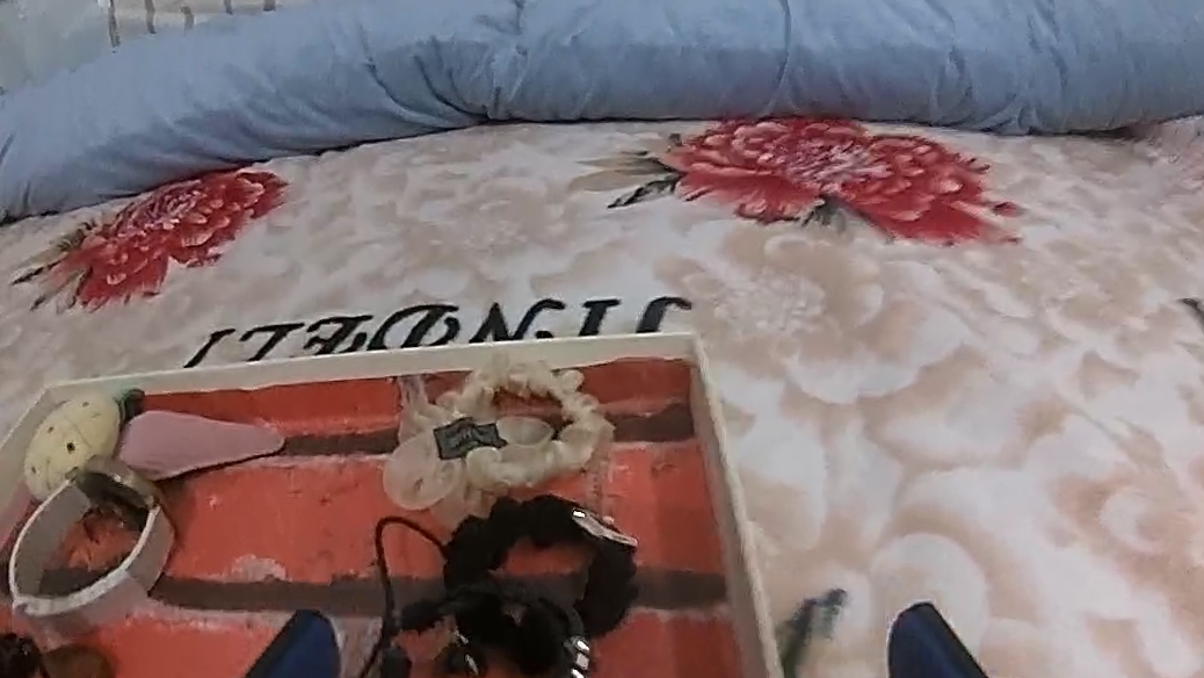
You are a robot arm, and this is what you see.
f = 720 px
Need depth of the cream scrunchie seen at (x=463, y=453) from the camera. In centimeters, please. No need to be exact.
approximately 26 centimeters
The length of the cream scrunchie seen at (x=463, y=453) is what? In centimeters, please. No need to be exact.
approximately 8 centimeters
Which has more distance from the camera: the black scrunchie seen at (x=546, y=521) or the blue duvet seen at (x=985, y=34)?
the blue duvet
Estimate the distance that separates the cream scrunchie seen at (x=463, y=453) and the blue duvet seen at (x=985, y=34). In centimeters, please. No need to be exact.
approximately 61 centimeters
